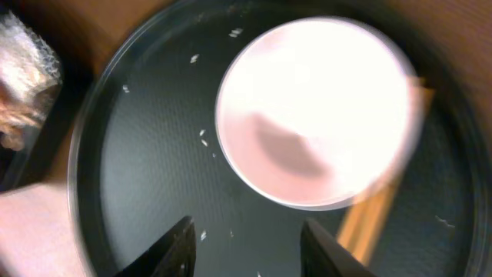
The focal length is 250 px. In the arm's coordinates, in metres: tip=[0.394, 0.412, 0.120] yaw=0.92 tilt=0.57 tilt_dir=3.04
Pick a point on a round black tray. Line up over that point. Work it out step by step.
Round black tray: at (149, 178)
Spot straight below the gripper: (286, 190)
Offset right in the picture: about -0.143 m
Offset up in the picture: about 0.001 m
Picture right, in the arm's axes = (cos(yaw), sin(yaw)) = (cos(0.92), sin(0.92)) = (0.606, 0.796)
Picture up, in the arm's axes = (-sin(yaw), cos(yaw)) = (-0.796, 0.606)
Move = offset right * picture right + offset up * picture up = -0.143 * (0.606, 0.796) + 0.001 * (-0.796, 0.606) = (-0.087, -0.113) m
Target = tip + move = (0.394, 0.412) + (-0.087, -0.113) = (0.307, 0.299) m
Distance to move = sqrt((-0.087)^2 + (-0.113)^2) = 0.143 m
Already lined up (within 0.02 m)? 0.143 >= 0.02, so no
